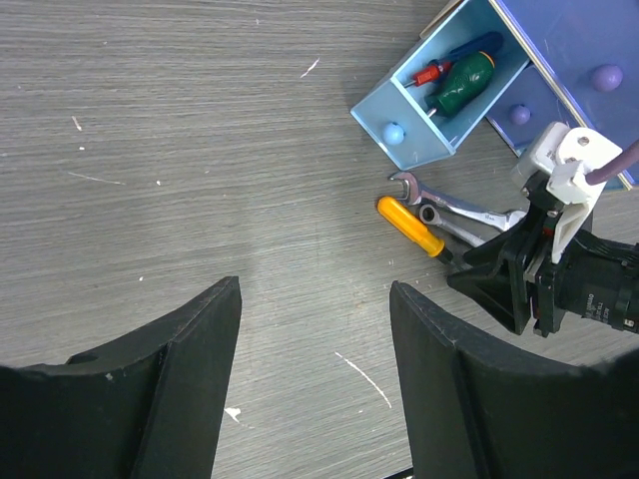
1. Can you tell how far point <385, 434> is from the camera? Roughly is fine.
~0.36 meters.
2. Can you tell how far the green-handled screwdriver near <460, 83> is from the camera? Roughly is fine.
~0.34 meters.
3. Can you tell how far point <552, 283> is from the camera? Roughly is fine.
~0.26 meters.
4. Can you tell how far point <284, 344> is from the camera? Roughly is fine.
~0.33 meters.
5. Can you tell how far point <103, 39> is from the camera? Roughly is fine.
~0.28 meters.
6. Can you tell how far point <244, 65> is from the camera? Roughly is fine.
~0.32 meters.
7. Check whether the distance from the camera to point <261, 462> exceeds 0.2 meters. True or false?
True.
